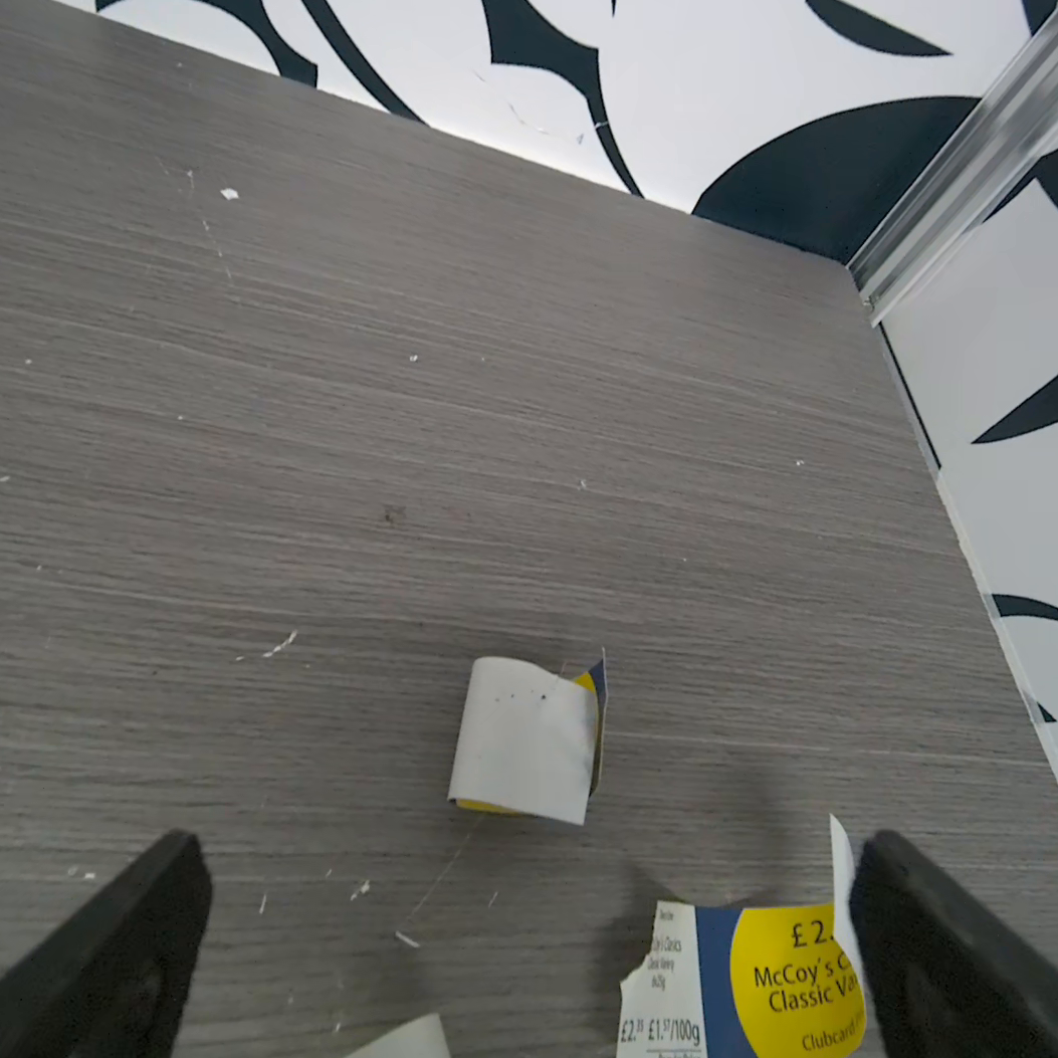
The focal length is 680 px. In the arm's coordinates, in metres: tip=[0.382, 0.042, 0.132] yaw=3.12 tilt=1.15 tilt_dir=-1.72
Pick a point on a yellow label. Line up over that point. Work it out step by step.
Yellow label: at (796, 985)
Going straight down, the gripper lands at: (422, 953)
Error right in the image ≈ 0.111 m
Error up in the image ≈ -0.005 m
Image right, in the arm's axes = (cos(yaw), sin(yaw)) = (cos(3.12), sin(3.12)) = (-1.000, 0.022)
Image up, in the arm's axes = (-sin(yaw), cos(yaw)) = (-0.022, -1.000)
Move = error right * image right + error up * image up = 0.111 * (-1.000, 0.022) + (-0.005) * (-0.022, -1.000) = (-0.111, 0.007) m
New position = tip + move = (0.382, 0.042) + (-0.111, 0.007) = (0.271, 0.049) m
Distance to move = sqrt((-0.111)^2 + 0.007^2) = 0.111 m
Lined up to begin with (within 0.02 m)? 0.111 >= 0.02, so no
